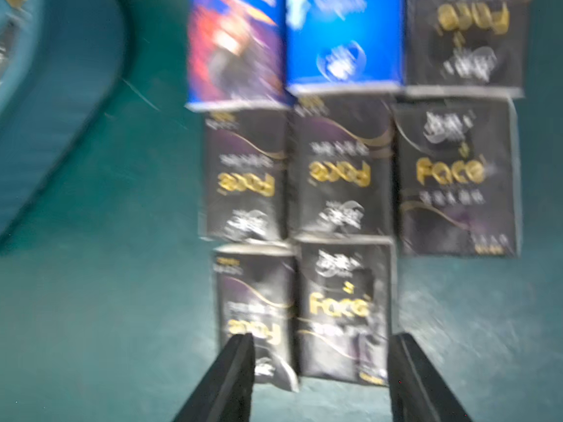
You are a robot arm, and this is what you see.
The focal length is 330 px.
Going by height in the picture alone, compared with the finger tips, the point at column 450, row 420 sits lower.
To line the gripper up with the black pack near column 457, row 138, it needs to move 6.4 cm to the right.
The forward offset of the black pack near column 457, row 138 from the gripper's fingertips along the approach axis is 7.0 cm.
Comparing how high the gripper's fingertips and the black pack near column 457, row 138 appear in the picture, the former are lower.
